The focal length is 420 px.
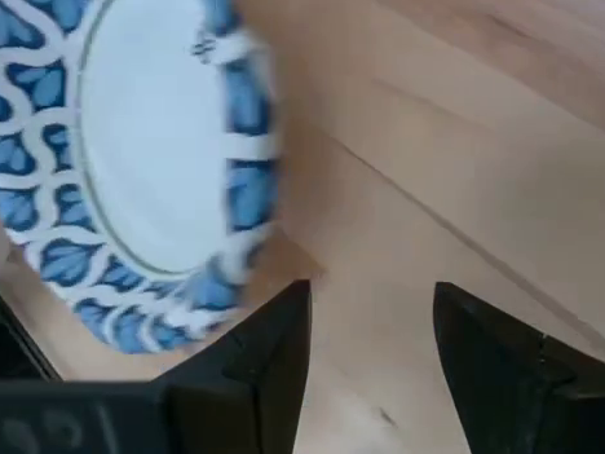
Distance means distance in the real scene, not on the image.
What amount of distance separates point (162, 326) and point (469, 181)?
11.6 centimetres

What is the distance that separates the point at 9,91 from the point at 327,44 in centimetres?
13.0

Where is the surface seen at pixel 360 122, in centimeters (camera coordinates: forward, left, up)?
(12.7, -1.8, 3.2)

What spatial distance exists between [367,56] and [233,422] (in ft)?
0.35

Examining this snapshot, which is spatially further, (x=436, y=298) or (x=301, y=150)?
(x=301, y=150)

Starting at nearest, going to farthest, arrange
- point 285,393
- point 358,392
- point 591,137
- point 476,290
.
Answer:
point 285,393 → point 591,137 → point 476,290 → point 358,392

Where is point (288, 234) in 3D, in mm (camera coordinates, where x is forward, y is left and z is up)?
(153, 5, -3)

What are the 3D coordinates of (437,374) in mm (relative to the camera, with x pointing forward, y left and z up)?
(130, -43, -47)

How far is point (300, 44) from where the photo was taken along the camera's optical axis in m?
0.13

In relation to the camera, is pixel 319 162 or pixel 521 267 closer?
pixel 521 267

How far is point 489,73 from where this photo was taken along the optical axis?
4.05 inches

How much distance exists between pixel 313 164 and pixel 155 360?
0.522ft

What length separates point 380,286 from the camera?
136mm

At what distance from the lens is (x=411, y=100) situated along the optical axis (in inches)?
4.58

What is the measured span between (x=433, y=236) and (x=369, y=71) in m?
0.05

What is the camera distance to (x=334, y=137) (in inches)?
5.27

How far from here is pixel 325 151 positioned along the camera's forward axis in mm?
137

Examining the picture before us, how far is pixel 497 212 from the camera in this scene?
0.11 m

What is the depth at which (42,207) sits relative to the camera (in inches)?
7.14

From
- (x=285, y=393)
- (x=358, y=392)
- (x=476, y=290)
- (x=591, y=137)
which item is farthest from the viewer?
(x=358, y=392)

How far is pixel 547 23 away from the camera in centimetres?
9.3

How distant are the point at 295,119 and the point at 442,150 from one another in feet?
0.17

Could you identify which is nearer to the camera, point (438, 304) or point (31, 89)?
point (438, 304)
